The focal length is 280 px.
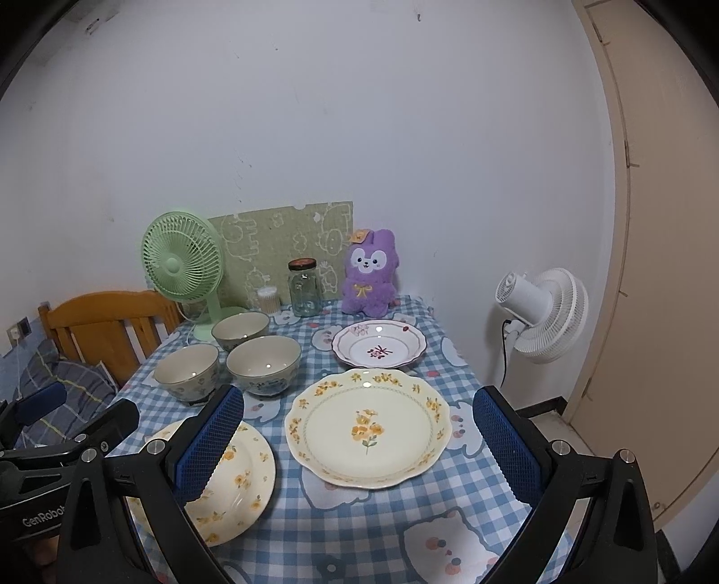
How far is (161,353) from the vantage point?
0.554m

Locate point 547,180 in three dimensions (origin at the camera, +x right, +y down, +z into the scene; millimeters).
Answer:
(637, -432, 694)

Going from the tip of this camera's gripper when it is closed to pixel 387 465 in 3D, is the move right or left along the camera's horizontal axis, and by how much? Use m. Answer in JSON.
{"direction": "right", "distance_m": 0.035}

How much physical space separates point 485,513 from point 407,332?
0.387 metres

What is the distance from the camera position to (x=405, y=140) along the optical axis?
639mm

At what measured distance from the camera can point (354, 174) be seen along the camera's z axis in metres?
0.669

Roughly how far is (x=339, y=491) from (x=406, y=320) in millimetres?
439

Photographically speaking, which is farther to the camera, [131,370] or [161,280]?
[131,370]

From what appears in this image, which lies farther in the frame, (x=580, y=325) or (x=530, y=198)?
(x=530, y=198)

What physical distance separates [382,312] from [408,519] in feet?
1.655

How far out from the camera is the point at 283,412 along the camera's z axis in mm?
396

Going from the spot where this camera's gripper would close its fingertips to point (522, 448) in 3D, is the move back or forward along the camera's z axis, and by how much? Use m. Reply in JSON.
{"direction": "back", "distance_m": 0.062}

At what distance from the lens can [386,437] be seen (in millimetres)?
334

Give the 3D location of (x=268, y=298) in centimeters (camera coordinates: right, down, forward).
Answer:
(-23.2, -2.8, 69.8)

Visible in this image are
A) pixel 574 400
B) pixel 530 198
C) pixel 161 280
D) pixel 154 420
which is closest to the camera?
pixel 154 420

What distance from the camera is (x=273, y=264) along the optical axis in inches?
29.26

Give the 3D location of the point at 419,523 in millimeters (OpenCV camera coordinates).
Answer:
(64, 224, 221)

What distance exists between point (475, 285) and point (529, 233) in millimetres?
268

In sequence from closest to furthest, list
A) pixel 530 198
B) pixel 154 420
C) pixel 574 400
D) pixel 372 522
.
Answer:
pixel 372 522, pixel 154 420, pixel 530 198, pixel 574 400

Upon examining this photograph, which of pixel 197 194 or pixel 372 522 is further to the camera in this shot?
pixel 197 194

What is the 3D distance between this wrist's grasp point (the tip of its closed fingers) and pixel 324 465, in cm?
22.0

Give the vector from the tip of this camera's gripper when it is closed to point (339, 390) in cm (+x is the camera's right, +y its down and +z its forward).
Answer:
(-2.8, 8.8, 28.2)

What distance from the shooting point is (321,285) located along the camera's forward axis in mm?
774

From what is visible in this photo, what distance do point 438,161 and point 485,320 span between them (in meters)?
0.536

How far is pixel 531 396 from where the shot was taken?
1086 millimetres

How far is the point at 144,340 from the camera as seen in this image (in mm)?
763

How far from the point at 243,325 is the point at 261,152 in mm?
454
